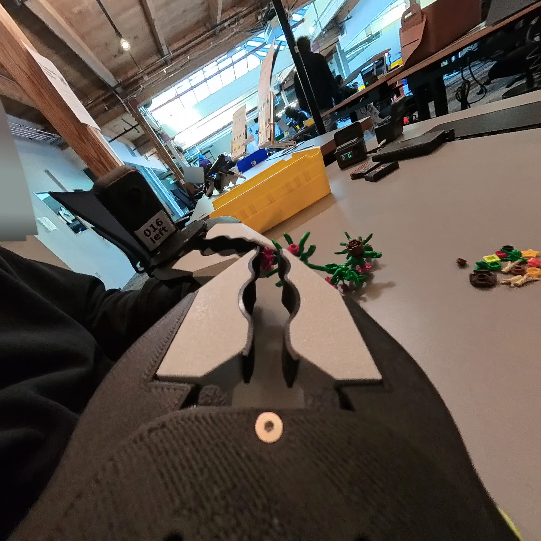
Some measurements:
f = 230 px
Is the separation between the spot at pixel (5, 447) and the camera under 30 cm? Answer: yes
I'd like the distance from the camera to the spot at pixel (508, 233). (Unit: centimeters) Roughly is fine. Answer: 20 cm
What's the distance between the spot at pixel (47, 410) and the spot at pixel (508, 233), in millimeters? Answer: 421 mm
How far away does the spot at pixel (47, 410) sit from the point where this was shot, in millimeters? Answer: 185 mm
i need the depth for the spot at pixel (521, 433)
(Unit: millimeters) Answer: 108 mm
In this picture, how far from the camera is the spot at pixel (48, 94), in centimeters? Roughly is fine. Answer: 140 cm
